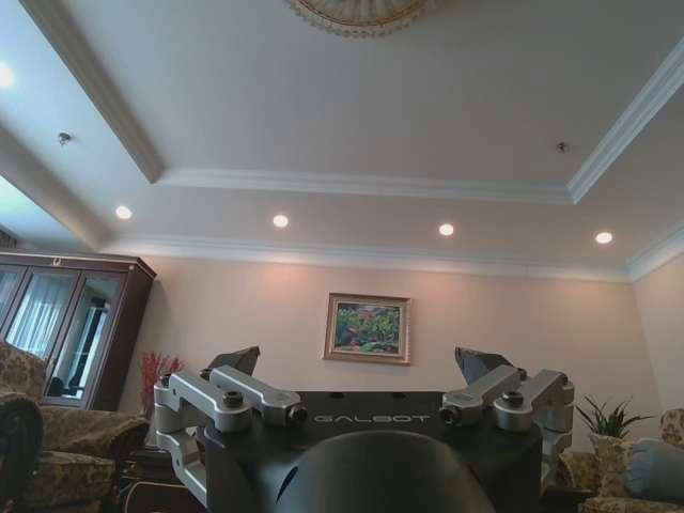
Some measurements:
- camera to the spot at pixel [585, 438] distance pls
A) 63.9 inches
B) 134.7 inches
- B) 134.7 inches
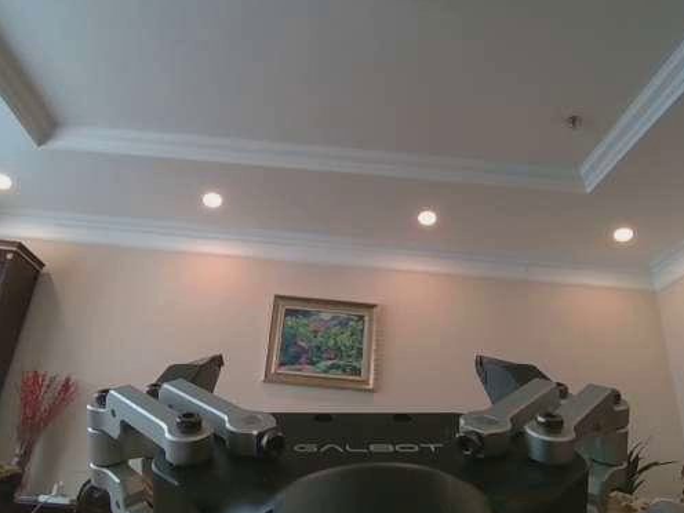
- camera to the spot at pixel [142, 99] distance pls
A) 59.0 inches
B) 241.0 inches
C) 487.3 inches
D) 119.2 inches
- D) 119.2 inches
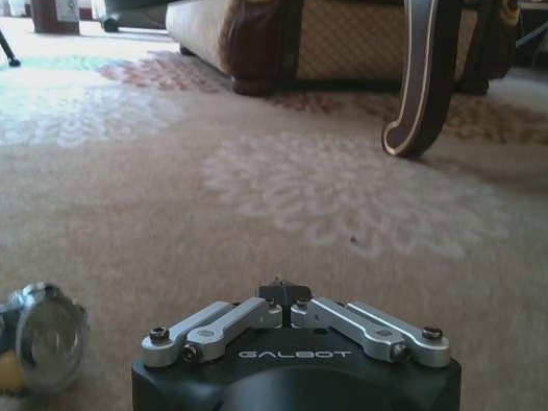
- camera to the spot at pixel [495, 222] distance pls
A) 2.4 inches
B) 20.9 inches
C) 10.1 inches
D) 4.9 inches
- B) 20.9 inches
